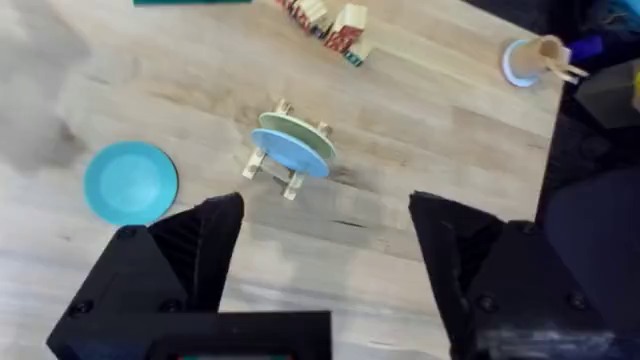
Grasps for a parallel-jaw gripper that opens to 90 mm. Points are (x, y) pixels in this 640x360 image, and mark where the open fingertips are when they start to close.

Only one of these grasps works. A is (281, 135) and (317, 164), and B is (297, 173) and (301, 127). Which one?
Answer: B

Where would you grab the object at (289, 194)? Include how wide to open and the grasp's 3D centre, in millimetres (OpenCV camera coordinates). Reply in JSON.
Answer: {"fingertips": [[306, 178], [324, 143]], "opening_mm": 51, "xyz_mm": [-12, -18, 472]}

